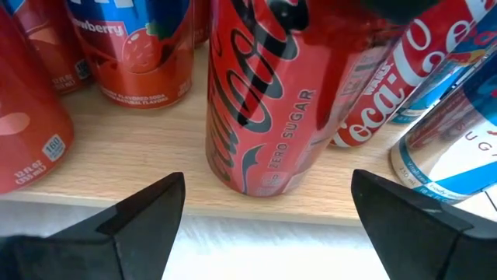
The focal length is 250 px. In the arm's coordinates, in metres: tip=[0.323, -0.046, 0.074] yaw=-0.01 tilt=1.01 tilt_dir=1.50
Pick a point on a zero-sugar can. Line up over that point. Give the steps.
Zero-sugar can: at (260, 109)
Spot straight below the gripper: (248, 241)
Offset right in the image ≈ -0.008 m, ignoring height (the point only appears right of the landing spot because of the viewpoint)
Offset up in the image ≈ 0.013 m
Image right, in the arm's axes = (cos(yaw), sin(yaw)) = (cos(-0.01), sin(-0.01)) = (1.000, -0.010)
Image up, in the arm's axes = (-sin(yaw), cos(yaw)) = (0.010, 1.000)
Move = offset right × image right + offset up × image up = -0.008 × (1.000, -0.010) + 0.013 × (0.010, 1.000) = (-0.008, 0.013) m
Target = tip + move = (0.323, -0.046) + (-0.008, 0.013) = (0.315, -0.033) m
Length of the move = √((-0.008)² + 0.013²) = 0.015 m
Already lined up (within 0.02 m)? 0.015 < 0.02, so yes
